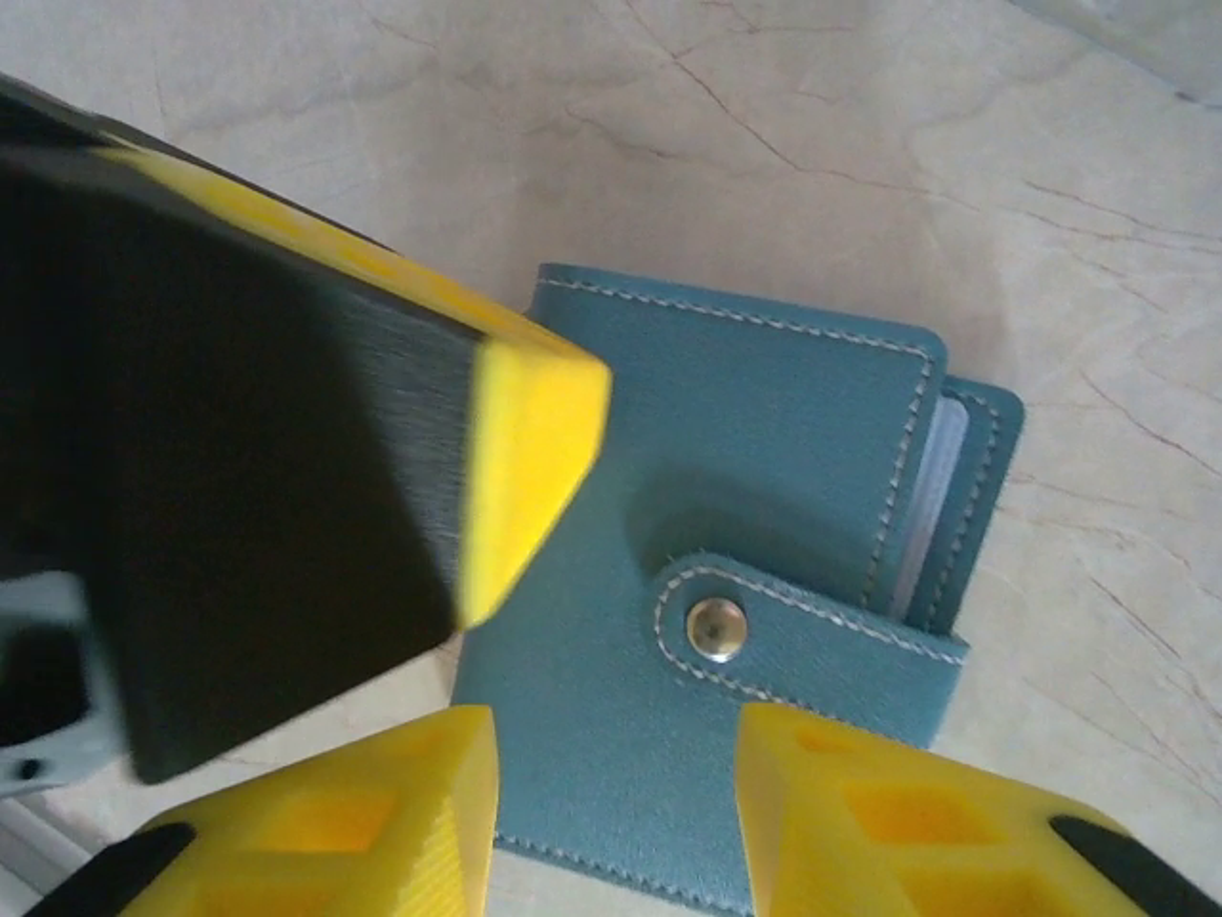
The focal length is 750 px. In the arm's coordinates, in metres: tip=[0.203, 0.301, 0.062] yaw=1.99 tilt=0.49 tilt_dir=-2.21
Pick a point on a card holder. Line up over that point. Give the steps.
Card holder: at (764, 478)
Going straight down, the gripper lands at: (660, 669)
Gap right in the picture ~ 0.016 m
Gap up in the picture ~ 0.031 m
Picture right, in the arm's axes = (cos(yaw), sin(yaw)) = (cos(1.99), sin(1.99)) = (-0.407, 0.913)
Picture up, in the arm's axes = (-sin(yaw), cos(yaw)) = (-0.913, -0.407)
Move = gap right * picture right + gap up * picture up = 0.016 * (-0.407, 0.913) + 0.031 * (-0.913, -0.407) = (-0.035, 0.002) m
Goal = tip + move = (0.203, 0.301) + (-0.035, 0.002) = (0.168, 0.303) m
Distance to move = sqrt((-0.035)**2 + 0.002**2) = 0.035 m
Lined up before the move (within 0.02 m)? 0.035 >= 0.02, so no
